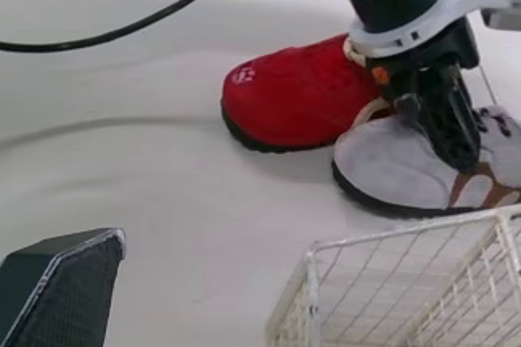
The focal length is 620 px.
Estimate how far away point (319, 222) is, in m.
0.357
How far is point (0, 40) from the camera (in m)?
0.395
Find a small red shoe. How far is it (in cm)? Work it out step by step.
Location: (296, 98)
Edges: (287, 48), (312, 148)
Size in pixels = √((312 − 287)² + (148 − 48)²) = 103 px
Physical size ≈ 6.6 cm
Depth = focal length × physical size ÷ size in pixels = 620 × 6.6 ÷ 103 = 39.7 cm
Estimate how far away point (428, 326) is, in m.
0.329
